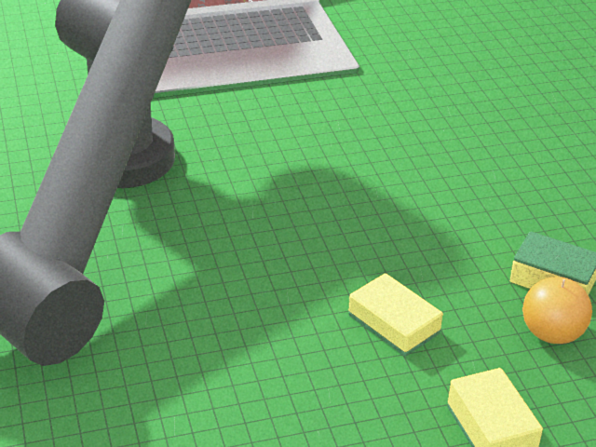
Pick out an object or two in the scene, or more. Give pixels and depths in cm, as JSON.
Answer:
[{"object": "laptop", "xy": [252, 47], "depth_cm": 181.8}]

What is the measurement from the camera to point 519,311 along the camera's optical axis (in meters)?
1.377

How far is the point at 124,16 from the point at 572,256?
1.949 feet

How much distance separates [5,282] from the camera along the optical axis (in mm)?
1206

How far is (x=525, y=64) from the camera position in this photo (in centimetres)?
182.4

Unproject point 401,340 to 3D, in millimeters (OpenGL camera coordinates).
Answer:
(114, -128, -1303)

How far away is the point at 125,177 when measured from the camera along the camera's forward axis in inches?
60.14

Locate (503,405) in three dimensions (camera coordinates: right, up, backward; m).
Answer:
(0.208, -0.184, -1.204)

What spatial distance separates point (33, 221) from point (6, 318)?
114 mm

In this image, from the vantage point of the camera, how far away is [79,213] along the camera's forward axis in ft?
4.140

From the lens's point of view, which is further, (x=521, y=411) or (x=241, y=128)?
(x=241, y=128)

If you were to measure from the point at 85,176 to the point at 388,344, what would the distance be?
381mm

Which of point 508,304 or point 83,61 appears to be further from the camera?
point 83,61

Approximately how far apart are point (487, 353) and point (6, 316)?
1.709 ft

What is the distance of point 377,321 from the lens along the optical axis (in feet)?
4.341

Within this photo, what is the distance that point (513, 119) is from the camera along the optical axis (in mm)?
1700

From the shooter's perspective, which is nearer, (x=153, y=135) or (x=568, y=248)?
(x=568, y=248)

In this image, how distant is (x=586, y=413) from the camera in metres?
1.254
